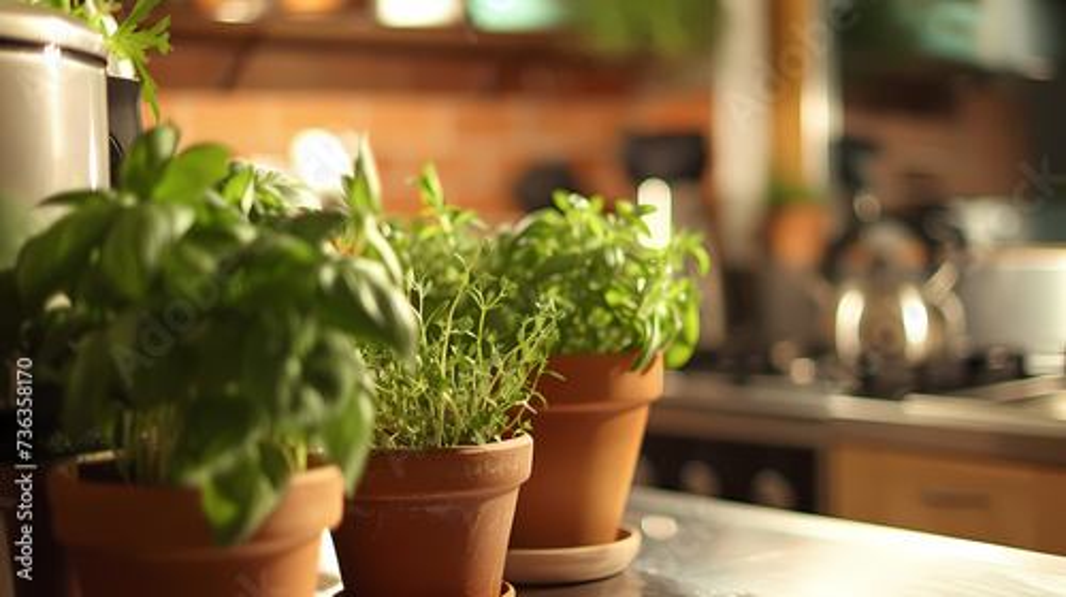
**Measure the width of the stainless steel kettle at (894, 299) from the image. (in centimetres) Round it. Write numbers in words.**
seventeen centimetres

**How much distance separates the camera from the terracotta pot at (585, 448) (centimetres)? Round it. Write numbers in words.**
one hundred nineteen centimetres

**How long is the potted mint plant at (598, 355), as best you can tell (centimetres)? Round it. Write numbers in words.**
twenty-six centimetres

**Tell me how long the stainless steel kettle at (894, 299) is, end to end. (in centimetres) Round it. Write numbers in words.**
twenty-five centimetres

